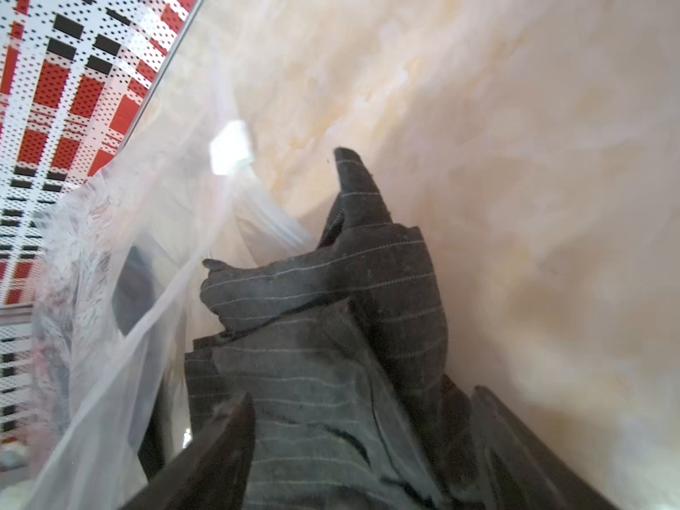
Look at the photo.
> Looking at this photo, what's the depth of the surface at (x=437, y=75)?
~14.2cm
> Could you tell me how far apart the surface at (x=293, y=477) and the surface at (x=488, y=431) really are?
~10.9cm
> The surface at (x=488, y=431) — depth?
~8.0cm
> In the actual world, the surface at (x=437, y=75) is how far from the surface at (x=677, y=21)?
~8.5cm
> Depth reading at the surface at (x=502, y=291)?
~12.2cm
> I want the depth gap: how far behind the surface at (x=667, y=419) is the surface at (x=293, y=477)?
~5.7cm
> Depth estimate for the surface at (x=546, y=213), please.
~11.3cm
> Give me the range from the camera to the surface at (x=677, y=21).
~9.0cm
